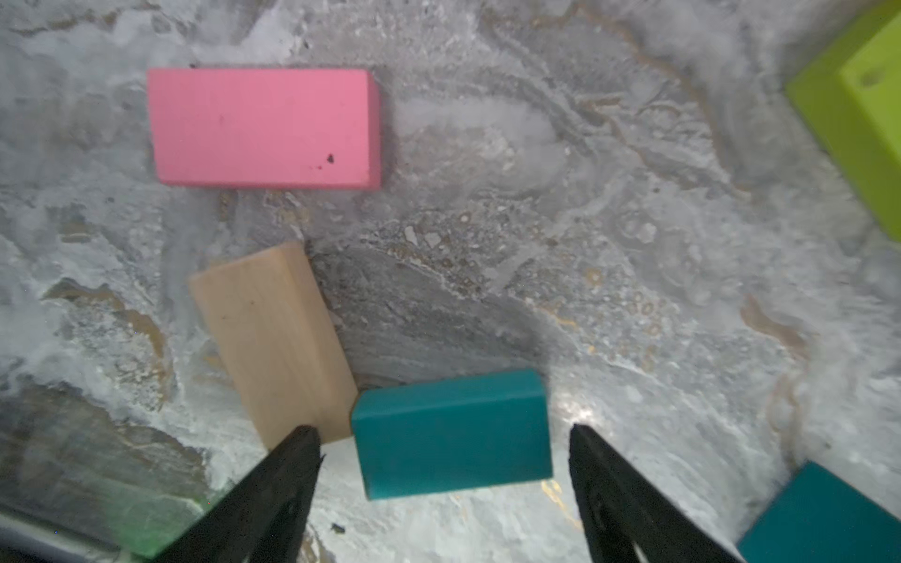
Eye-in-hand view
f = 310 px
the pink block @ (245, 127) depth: 0.087m
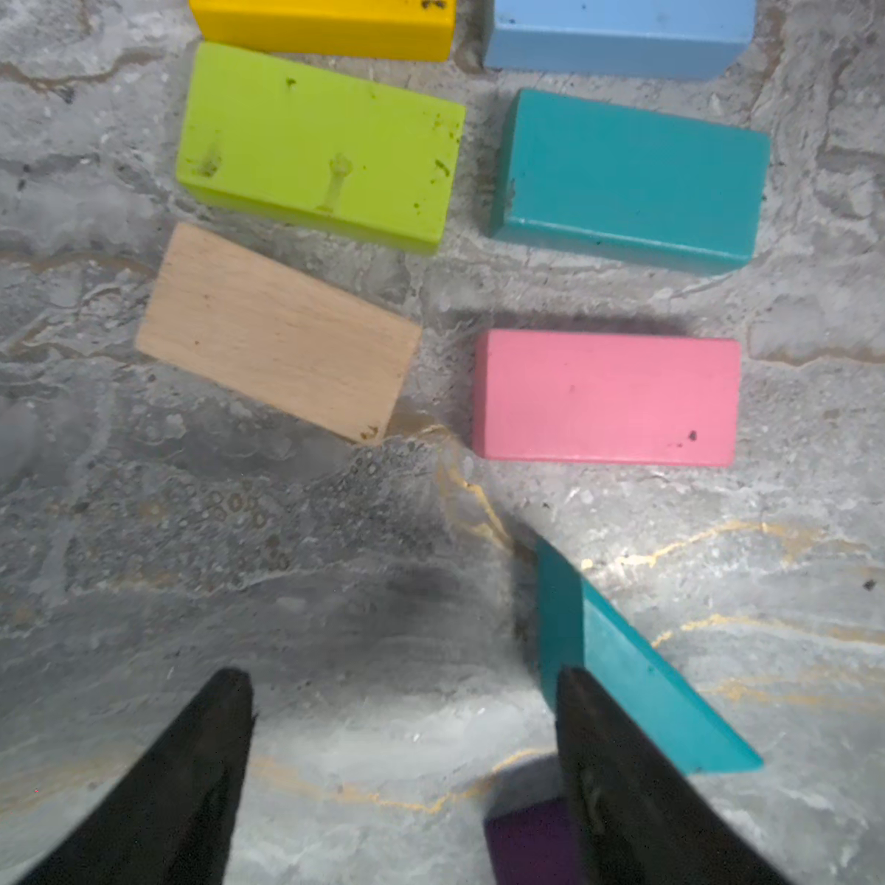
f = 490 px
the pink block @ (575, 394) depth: 0.115m
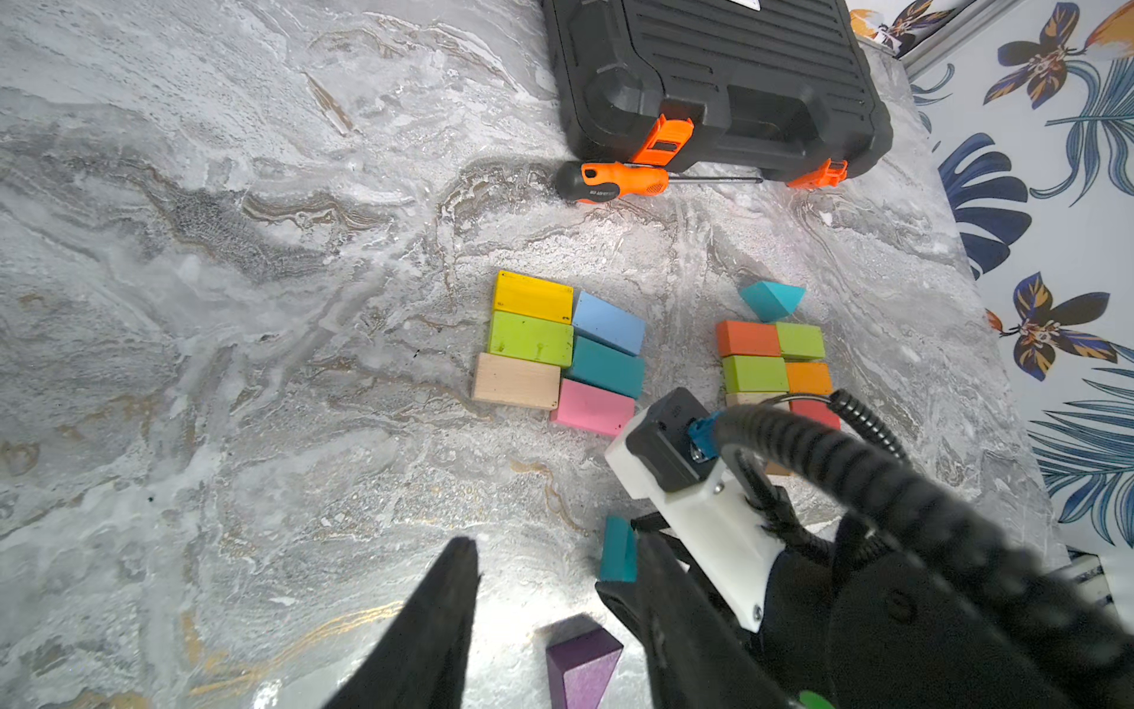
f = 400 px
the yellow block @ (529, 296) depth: 0.291m
